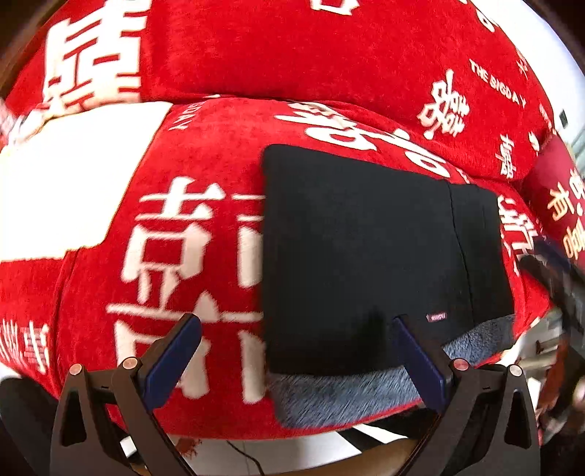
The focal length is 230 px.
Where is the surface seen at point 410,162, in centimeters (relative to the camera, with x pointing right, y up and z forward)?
(21.4, 15.8, 35.6)

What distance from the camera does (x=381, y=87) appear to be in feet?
1.21

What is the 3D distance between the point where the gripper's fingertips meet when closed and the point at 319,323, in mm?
26

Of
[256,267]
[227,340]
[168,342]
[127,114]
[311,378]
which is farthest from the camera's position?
[127,114]

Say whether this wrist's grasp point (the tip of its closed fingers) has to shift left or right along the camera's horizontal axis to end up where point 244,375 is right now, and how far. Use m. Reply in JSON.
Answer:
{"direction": "left", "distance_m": 0.036}

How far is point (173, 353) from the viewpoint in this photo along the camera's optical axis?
8.2cm

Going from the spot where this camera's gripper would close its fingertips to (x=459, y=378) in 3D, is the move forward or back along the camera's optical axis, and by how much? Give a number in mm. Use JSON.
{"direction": "back", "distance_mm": 74}

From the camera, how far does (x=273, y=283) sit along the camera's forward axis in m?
0.16

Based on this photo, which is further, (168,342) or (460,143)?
(460,143)

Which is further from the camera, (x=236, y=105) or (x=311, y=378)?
(x=236, y=105)

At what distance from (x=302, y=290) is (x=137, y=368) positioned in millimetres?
114

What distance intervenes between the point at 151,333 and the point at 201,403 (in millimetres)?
67

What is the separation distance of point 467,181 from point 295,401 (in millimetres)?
585

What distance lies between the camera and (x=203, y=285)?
173 millimetres

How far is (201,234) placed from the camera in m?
0.19

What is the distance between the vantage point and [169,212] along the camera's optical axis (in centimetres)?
20.0

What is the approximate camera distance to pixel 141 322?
14.7 centimetres

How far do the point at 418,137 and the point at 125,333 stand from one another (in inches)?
24.20

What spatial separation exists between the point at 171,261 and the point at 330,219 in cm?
13.8

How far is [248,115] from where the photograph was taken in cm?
33.9

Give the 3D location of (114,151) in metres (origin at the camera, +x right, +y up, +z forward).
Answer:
(-0.269, 0.146, 0.238)

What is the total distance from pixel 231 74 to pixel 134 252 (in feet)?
1.26

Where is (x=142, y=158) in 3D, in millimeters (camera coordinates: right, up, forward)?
(-209, 125, 244)

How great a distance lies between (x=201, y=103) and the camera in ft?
1.18

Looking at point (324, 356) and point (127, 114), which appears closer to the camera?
point (324, 356)

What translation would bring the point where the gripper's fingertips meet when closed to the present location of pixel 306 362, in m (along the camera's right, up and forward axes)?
(0.008, -0.038, 0.003)

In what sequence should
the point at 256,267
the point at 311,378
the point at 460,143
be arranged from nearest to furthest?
the point at 311,378
the point at 256,267
the point at 460,143
